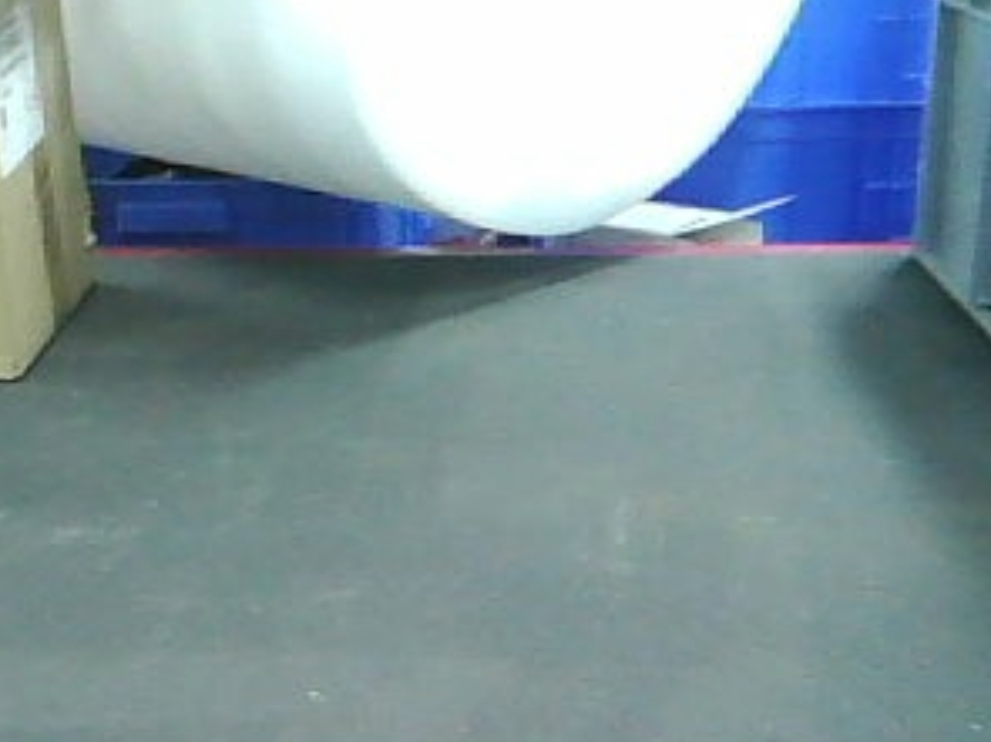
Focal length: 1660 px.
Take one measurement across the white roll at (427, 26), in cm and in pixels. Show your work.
Actual span ≈ 56.1 cm
Opposite edges: (72, 26), (787, 26)
Apparent span = 787 − 72 = 715 px
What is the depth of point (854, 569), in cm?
80.2
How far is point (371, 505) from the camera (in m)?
0.897
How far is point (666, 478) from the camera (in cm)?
91.2
